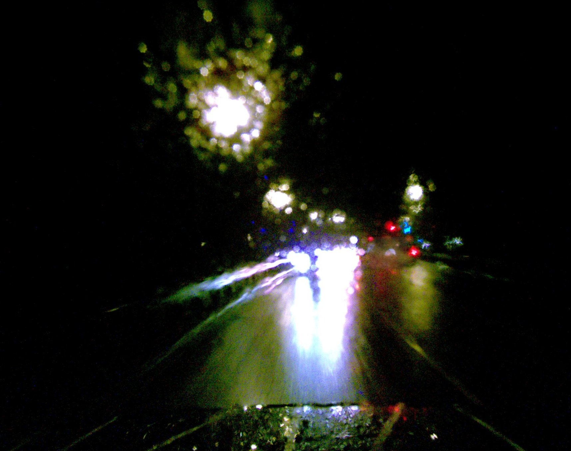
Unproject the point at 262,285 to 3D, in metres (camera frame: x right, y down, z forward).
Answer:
(-0.97, 2.57, 12.82)

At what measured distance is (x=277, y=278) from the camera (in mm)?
16016

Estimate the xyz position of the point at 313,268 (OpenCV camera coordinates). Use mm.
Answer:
(1555, 2430, 17007)

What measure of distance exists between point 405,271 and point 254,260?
38.5ft

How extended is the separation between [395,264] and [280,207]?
22.0 m

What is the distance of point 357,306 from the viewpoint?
812 cm

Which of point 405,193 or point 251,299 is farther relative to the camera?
point 405,193

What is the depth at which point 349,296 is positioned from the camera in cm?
956

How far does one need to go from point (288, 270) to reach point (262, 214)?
52.4m

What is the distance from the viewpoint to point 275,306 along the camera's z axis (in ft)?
28.1

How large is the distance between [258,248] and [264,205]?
43.6 m

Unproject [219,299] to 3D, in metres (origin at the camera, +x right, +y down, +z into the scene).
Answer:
(-2.11, 2.36, 9.65)

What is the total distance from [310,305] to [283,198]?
3386cm

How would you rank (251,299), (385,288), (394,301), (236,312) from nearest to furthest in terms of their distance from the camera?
(236,312) < (394,301) < (251,299) < (385,288)

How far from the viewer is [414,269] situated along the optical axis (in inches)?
866

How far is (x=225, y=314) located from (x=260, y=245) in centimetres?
2426

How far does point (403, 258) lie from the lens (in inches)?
875

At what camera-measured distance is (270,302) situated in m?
9.27

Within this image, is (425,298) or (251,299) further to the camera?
(251,299)

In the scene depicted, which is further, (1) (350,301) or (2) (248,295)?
(2) (248,295)

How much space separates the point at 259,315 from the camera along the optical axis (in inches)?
302

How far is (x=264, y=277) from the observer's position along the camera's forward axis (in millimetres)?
16297

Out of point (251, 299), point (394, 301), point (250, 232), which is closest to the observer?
point (394, 301)
